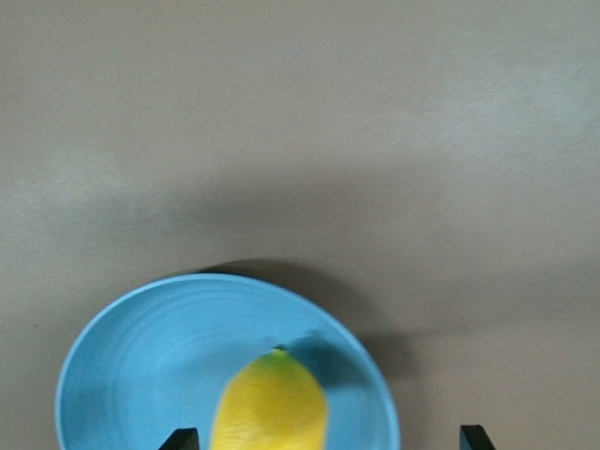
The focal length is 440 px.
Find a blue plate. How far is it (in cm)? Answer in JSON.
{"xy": [129, 360], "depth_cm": 26.0}
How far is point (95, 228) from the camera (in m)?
0.255
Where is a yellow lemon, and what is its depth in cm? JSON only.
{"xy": [270, 434], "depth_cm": 21.1}
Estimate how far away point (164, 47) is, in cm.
23.1
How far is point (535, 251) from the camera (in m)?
0.243
